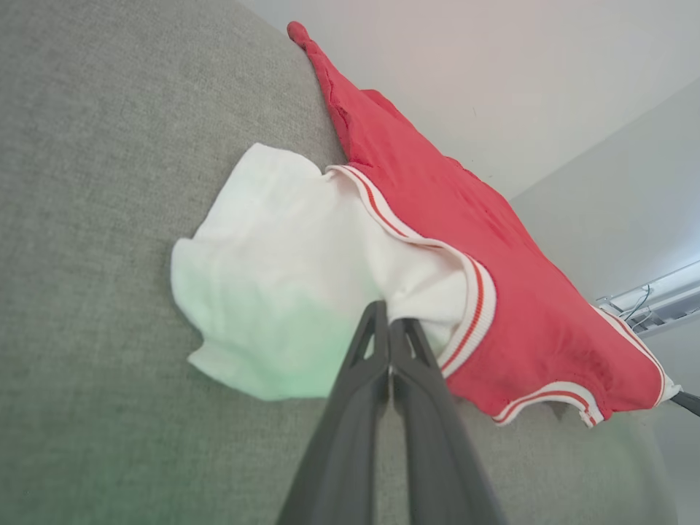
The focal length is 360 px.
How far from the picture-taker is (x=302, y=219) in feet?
0.54

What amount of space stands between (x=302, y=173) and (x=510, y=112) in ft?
1.87

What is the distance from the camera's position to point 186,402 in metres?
0.12

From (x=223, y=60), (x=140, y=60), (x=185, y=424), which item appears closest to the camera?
(x=185, y=424)

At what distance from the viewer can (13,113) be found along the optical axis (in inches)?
5.30

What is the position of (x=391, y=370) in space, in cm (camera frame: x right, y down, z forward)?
(0.9, 2.5, 8.0)

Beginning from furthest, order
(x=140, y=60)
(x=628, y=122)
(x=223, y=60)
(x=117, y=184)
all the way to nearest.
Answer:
1. (x=628, y=122)
2. (x=223, y=60)
3. (x=140, y=60)
4. (x=117, y=184)

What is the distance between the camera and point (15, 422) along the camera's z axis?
0.10 metres

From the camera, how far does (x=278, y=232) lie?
161 mm

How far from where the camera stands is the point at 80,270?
0.12m

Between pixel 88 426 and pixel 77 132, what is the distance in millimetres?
107

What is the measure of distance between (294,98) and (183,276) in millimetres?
164

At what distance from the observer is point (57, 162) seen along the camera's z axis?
136 millimetres

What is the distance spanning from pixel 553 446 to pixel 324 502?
0.28 meters

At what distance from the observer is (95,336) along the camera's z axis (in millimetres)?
118

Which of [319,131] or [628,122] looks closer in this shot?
[319,131]

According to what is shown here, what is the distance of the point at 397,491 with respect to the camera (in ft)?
0.51

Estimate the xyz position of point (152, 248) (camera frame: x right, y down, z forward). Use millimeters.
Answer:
(-72, -5, 141)

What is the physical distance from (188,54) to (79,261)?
0.14 m

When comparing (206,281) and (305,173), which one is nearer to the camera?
(206,281)

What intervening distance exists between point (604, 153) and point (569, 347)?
71.4 centimetres

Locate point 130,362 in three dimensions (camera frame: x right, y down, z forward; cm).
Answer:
(-6.9, 3.2, 12.0)
